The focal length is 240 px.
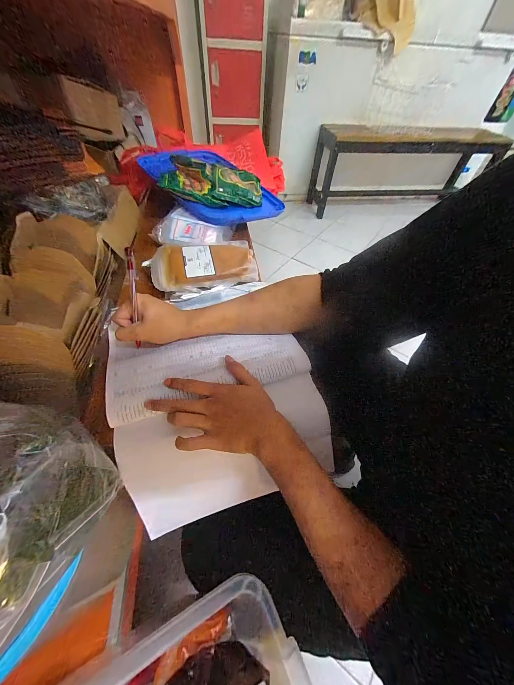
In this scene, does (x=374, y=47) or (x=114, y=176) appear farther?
(x=374, y=47)

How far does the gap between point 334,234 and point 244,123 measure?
39.91 inches

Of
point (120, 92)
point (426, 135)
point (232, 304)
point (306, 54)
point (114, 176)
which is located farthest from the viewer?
point (426, 135)

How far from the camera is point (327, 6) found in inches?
49.20

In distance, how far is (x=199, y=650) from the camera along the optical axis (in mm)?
321

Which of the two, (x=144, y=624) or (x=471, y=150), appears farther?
(x=471, y=150)

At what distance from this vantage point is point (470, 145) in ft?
5.174

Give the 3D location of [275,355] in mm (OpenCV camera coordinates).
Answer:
(29, 21, 381)

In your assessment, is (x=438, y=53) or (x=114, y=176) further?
(x=438, y=53)

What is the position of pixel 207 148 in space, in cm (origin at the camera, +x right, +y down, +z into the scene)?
(-17.1, -66.5, 82.7)

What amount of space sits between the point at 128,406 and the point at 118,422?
0.079 ft

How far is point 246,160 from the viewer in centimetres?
85.9

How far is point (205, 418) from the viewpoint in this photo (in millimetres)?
308

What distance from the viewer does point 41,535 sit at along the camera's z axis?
8.25 inches

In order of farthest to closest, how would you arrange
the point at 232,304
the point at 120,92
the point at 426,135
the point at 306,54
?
the point at 426,135 → the point at 306,54 → the point at 120,92 → the point at 232,304

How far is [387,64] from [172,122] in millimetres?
1260

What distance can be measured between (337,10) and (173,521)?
2294 mm

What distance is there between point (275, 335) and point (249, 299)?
0.077 metres

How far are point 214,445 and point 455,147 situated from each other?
231.7cm

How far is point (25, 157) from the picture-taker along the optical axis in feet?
1.389

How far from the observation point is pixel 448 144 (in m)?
1.548

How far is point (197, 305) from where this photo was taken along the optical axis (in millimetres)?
454

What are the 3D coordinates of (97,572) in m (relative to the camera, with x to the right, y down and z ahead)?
(-0.270, 0.390, 0.407)
